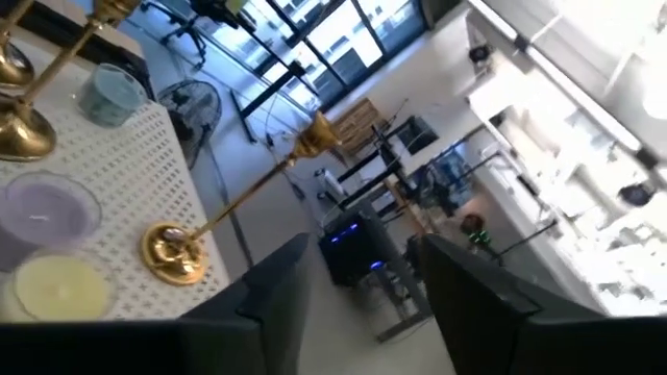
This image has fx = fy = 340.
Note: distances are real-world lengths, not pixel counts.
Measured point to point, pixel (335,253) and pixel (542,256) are two hundred fifty-four centimetres apart.
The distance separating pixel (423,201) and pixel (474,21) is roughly three hundred thirty-three centimetres.
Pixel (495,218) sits three hundred eighty-eight centimetres from the camera.
